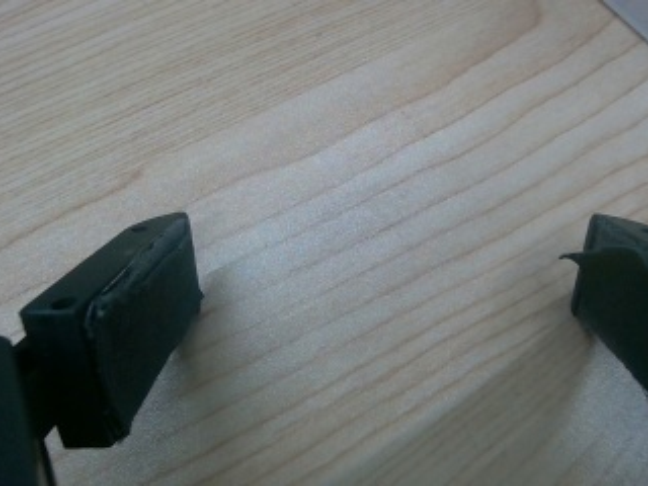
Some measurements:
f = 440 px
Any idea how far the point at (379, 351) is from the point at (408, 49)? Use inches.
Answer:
About 3.5 in.
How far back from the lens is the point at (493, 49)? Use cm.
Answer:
The depth is 12.8 cm.
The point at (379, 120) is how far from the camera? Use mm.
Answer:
Approximately 119 mm.
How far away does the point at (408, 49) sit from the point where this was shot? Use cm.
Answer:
12.9 cm, roughly.
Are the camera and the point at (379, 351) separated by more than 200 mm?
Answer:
no
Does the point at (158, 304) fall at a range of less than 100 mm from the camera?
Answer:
yes
